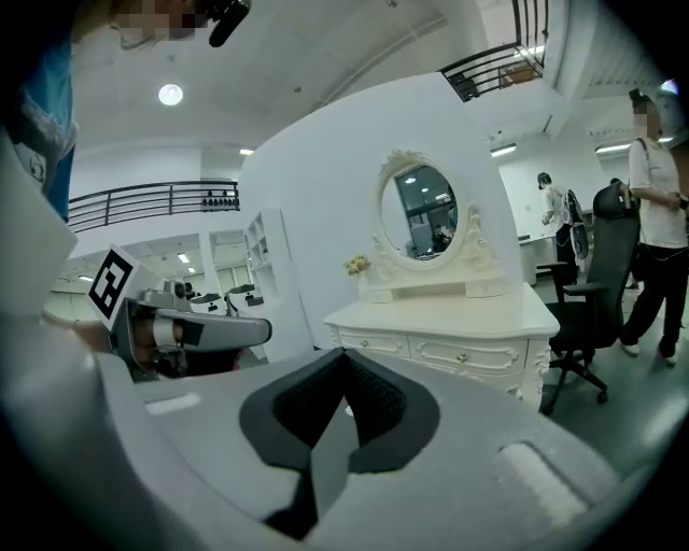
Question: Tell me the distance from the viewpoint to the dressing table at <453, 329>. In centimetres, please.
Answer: Looks like 43.0 centimetres.

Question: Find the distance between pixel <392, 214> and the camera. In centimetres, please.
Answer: Roughly 93.3 centimetres from the viewpoint.

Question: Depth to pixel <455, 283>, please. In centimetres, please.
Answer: About 66.1 centimetres from the camera.

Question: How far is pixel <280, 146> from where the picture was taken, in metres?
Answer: Around 1.651 metres.

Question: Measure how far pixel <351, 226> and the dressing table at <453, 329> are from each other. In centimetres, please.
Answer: Around 91.7 centimetres, point to point.

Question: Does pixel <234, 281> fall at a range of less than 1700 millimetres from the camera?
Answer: no

